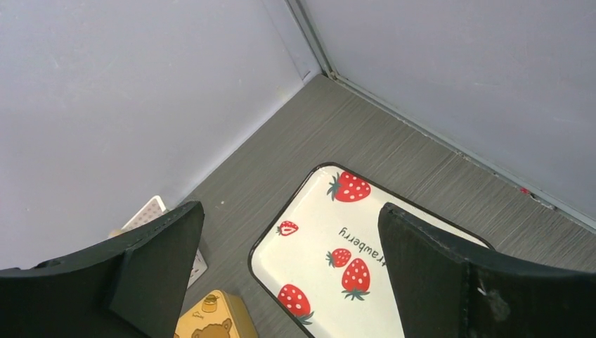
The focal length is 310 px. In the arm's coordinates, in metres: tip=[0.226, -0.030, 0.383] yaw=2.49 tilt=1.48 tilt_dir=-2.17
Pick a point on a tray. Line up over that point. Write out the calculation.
Tray: at (317, 263)
Spot straight below the gripper: (410, 317)
Offset right in the picture ~ -0.136 m
Offset up in the picture ~ 0.095 m
Picture right, in the arm's axes = (cos(yaw), sin(yaw)) = (cos(2.49), sin(2.49)) = (-0.795, 0.606)
Picture up, in the arm's axes = (-sin(yaw), cos(yaw)) = (-0.606, -0.795)
Move = offset right * picture right + offset up * picture up = -0.136 * (-0.795, 0.606) + 0.095 * (-0.606, -0.795) = (0.051, -0.158) m
Target = tip + move = (0.226, -0.030) + (0.051, -0.158) = (0.277, -0.188) m
Length of the move = sqrt(0.051**2 + (-0.158)**2) = 0.166 m
Lined up already (within 0.02 m)? 0.166 >= 0.02, so no
